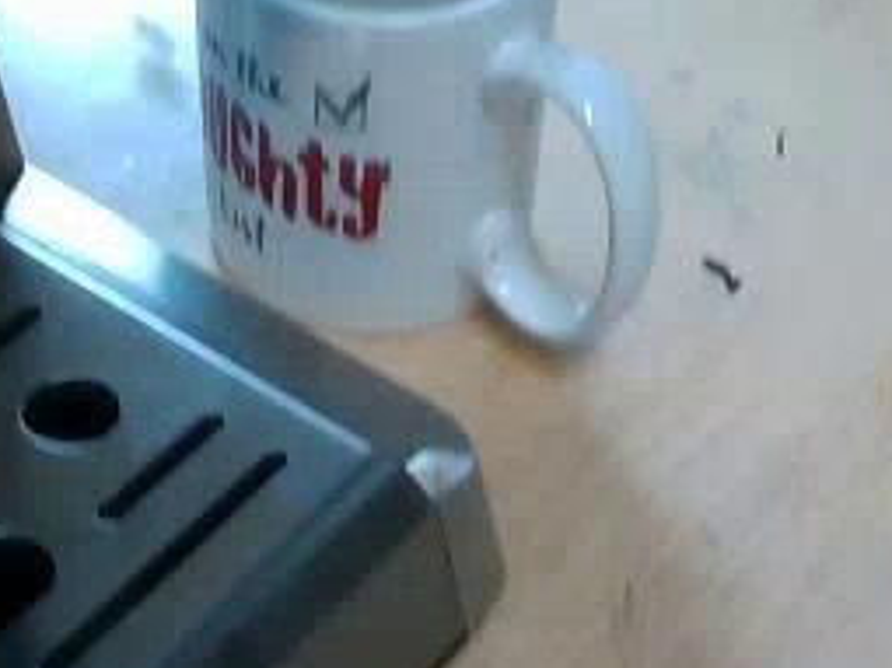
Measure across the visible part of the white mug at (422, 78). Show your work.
Actual span ≈ 9.0 cm
Edges: (205, 91), (610, 68)
Span in the image = sqrt((610 - 205)^2 + (91 - 68)^2) = 406 px
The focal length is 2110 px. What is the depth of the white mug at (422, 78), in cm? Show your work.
Depth = focal length * actual span / span in the image = 2110 * 9.0 / 406 = 46.8 cm
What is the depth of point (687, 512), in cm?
48.0
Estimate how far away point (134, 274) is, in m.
0.437
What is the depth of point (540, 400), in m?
0.499
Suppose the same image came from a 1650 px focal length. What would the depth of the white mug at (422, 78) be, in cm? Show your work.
Depth = focal length * actual span / span in the image = 1650 * 9.0 / 406 = 36.6 cm
